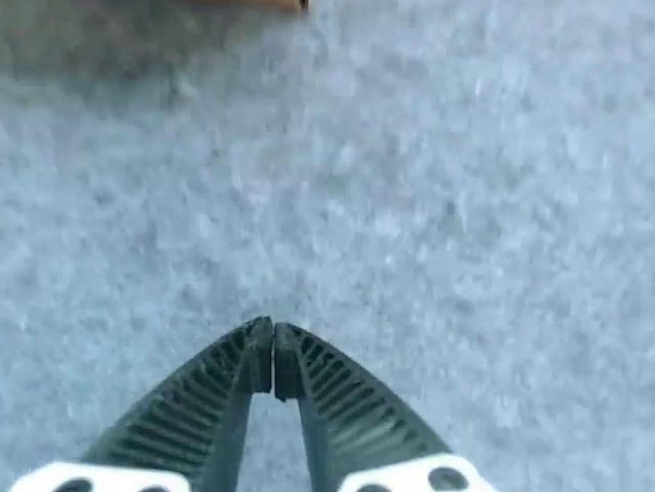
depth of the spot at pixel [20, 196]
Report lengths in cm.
15.4 cm
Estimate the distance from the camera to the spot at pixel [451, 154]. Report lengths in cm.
14.5 cm
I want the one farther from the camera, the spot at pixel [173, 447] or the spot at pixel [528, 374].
the spot at pixel [528, 374]
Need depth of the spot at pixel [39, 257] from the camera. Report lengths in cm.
14.9 cm
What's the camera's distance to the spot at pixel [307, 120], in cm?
15.2 cm
